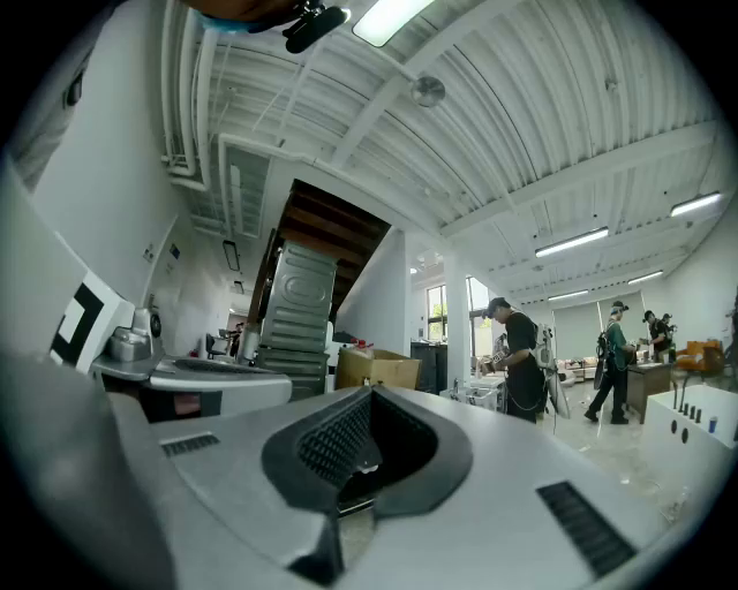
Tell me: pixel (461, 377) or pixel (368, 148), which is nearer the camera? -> pixel (368, 148)
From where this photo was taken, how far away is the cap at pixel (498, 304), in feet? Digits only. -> 4.8
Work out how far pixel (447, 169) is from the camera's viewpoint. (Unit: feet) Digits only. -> 4.7
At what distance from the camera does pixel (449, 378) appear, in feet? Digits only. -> 6.8
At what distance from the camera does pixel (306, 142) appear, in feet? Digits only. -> 3.9
